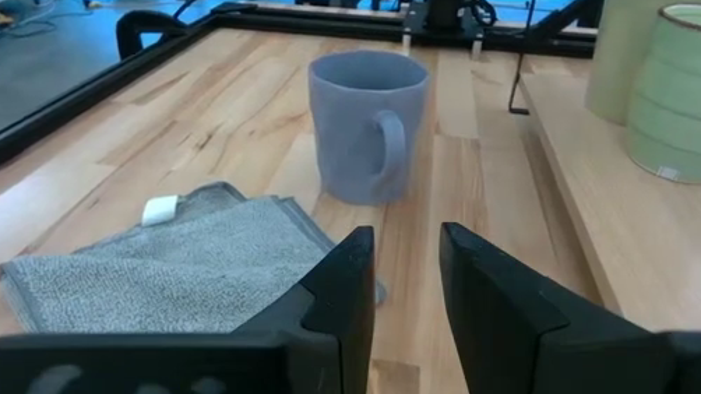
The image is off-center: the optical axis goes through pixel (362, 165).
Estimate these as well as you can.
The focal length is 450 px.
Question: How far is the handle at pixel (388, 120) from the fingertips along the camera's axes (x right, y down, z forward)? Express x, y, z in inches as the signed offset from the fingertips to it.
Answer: (0.3, -1.9, 7.5)

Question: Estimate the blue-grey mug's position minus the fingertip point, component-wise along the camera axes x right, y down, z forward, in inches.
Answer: (-0.4, -2.5, 7.3)

